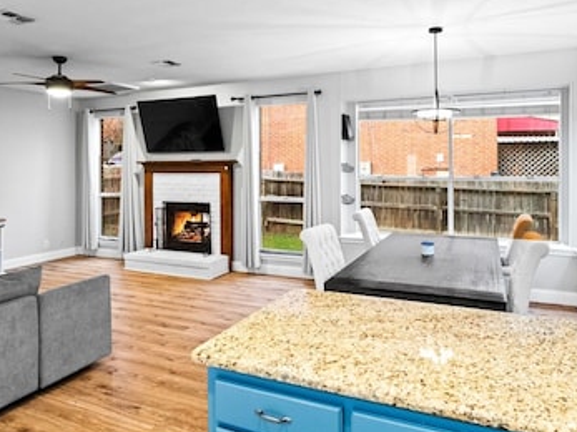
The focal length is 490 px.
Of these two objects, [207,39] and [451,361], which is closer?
[451,361]

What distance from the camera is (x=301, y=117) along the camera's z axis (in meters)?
6.41

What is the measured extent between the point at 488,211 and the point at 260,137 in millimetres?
3002

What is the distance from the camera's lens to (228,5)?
3.33 meters

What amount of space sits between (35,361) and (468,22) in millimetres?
3919

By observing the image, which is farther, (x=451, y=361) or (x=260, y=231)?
(x=260, y=231)

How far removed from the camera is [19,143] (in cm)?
678

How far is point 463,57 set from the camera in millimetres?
5078

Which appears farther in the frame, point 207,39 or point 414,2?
point 207,39

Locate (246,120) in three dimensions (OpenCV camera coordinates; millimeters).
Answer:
(-560, -1293, 6403)

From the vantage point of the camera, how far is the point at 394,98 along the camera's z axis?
5627mm

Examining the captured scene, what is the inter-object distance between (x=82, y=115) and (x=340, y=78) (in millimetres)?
4281

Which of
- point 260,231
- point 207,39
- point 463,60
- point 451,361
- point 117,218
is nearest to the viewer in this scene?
point 451,361

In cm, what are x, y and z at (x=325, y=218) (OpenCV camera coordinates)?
(44, 1, 605)

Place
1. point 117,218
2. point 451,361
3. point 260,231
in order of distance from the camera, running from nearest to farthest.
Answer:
point 451,361 → point 260,231 → point 117,218

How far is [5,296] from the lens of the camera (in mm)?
2942

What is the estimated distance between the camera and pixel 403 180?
590cm

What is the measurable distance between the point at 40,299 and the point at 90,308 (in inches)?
16.5

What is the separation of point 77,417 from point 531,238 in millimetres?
3582

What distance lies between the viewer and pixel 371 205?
614cm

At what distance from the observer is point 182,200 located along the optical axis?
273 inches

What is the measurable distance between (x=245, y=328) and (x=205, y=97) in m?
5.20

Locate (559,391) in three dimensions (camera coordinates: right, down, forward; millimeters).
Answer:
(665, 425, 1269)
